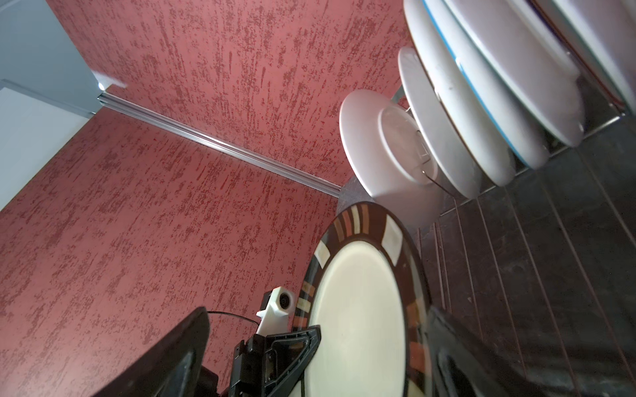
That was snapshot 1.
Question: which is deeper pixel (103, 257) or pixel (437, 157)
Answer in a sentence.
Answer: Pixel (103, 257) is deeper.

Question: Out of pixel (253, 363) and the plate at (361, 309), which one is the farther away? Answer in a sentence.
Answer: Pixel (253, 363) sits farther back.

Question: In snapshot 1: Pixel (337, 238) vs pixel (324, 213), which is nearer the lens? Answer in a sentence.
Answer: Pixel (337, 238) is closer.

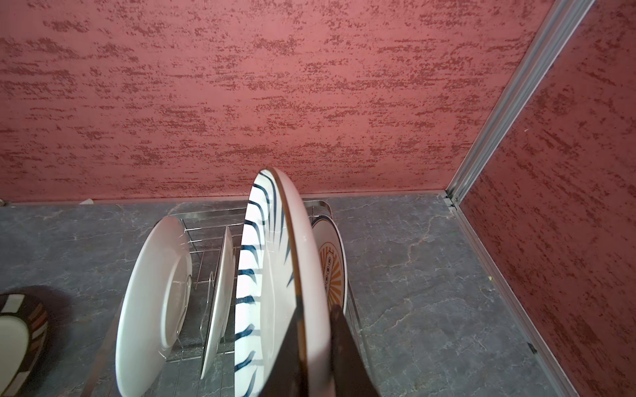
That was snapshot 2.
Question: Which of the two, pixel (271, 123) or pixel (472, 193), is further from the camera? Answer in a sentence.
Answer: The more distant is pixel (472, 193).

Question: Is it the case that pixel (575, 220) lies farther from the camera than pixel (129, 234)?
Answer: No.

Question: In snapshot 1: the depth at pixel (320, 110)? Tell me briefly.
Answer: Approximately 25.8 inches.

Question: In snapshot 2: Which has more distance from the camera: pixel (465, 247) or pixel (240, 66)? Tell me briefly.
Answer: Pixel (465, 247), I'd say.

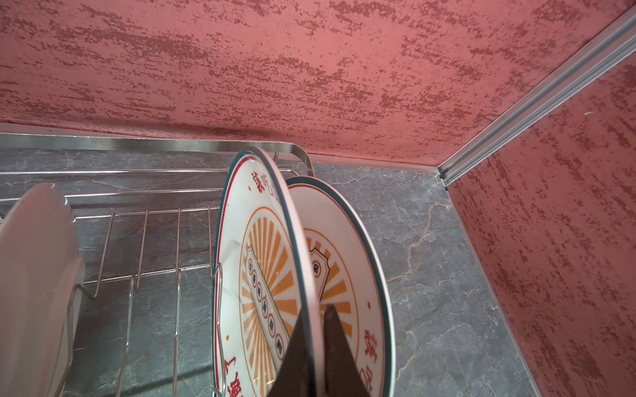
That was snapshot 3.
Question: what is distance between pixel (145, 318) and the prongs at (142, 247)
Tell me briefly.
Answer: About 2.6 inches, straight-line.

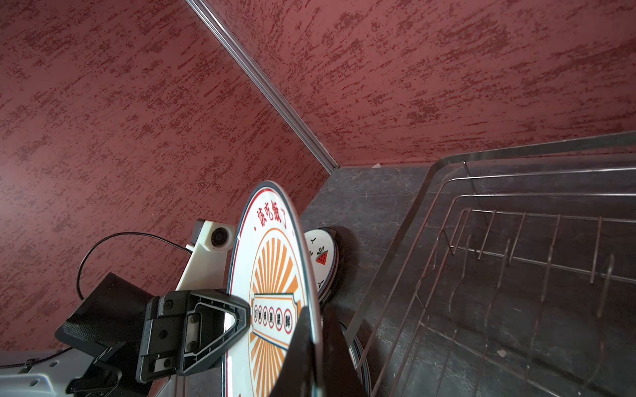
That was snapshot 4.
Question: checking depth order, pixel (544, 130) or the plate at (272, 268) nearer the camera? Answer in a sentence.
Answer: That would be the plate at (272, 268).

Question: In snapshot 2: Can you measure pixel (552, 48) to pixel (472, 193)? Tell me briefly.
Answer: Looks like 12.1 inches.

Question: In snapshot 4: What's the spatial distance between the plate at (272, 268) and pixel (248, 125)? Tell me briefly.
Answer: approx 25.2 inches

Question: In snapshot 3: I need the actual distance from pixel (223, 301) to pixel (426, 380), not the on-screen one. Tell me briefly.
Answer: approx 10.1 inches

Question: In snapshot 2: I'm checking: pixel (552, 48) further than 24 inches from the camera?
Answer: No.

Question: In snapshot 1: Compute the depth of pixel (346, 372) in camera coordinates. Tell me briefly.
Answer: Estimated at 7.4 inches.

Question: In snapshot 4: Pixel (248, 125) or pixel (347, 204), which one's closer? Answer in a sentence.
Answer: Pixel (347, 204) is the nearer one.

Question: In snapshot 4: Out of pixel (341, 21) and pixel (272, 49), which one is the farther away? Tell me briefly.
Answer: Farther: pixel (272, 49)

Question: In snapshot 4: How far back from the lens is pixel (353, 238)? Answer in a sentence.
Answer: I'd say 20.0 inches.

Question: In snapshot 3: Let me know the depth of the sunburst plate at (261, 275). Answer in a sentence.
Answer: I'd estimate 6.1 inches.

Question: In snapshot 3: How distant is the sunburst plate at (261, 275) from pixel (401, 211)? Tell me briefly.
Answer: Estimated: 11.7 inches.

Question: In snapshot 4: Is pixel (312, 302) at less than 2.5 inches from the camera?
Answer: No.

